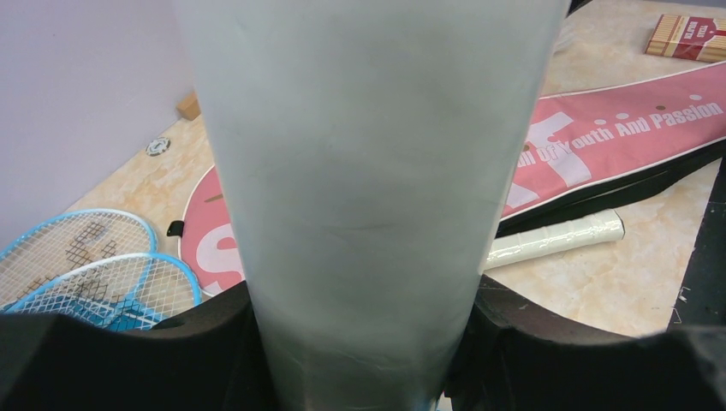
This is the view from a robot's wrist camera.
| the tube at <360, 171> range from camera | 5.8 centimetres. |
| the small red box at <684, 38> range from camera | 47.4 centimetres. |
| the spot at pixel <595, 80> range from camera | 48.9 centimetres. |
